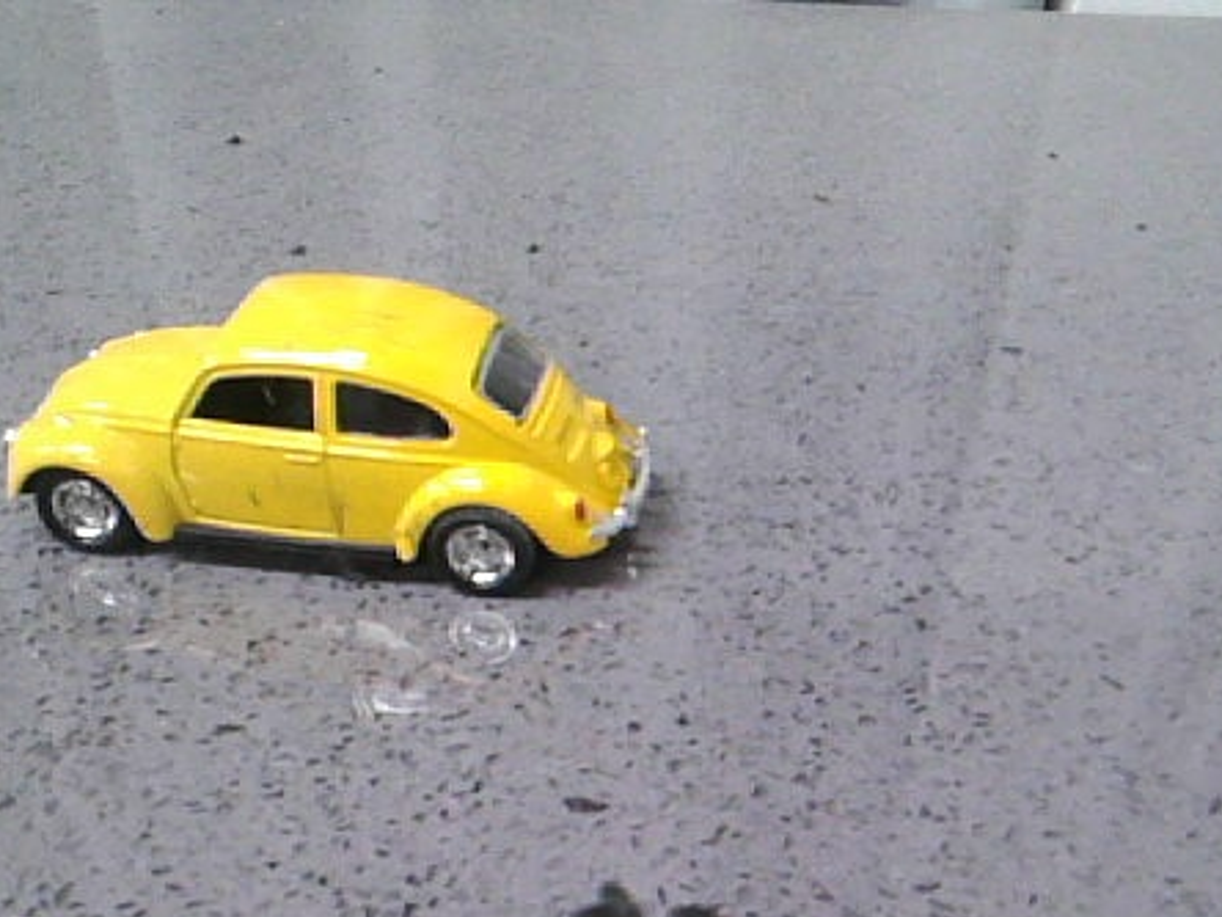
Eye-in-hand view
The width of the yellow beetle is 4.6 cm.
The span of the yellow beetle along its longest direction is 10.5 cm.
